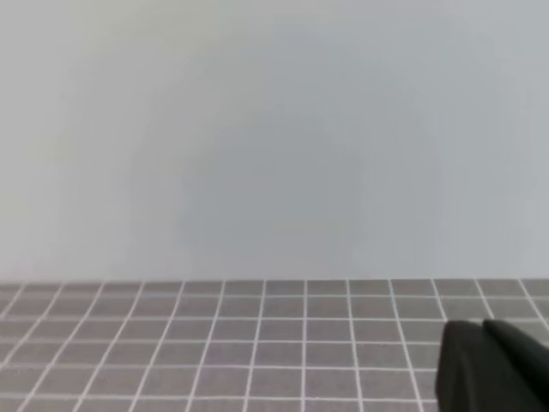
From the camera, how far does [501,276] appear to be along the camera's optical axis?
0.592 metres

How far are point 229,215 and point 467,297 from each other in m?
0.275

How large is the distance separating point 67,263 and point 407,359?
0.362 metres

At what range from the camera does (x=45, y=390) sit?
1.421ft

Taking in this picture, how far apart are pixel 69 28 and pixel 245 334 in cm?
32.0

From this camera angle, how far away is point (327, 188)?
0.522 meters

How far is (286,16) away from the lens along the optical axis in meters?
0.451

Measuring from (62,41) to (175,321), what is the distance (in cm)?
27.8

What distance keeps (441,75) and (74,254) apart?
0.407 m

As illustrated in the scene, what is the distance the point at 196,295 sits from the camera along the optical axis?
562 mm

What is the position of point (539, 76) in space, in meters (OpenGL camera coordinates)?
(0.246, 0.129, -0.470)

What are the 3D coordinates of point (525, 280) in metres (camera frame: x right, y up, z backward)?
(0.291, -0.066, -0.588)

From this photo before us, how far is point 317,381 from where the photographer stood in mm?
455

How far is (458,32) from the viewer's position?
0.453m

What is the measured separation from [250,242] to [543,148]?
0.300 metres

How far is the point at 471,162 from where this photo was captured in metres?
0.509

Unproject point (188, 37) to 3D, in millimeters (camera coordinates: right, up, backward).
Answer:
(-67, 161, -459)

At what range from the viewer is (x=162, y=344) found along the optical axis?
0.490m
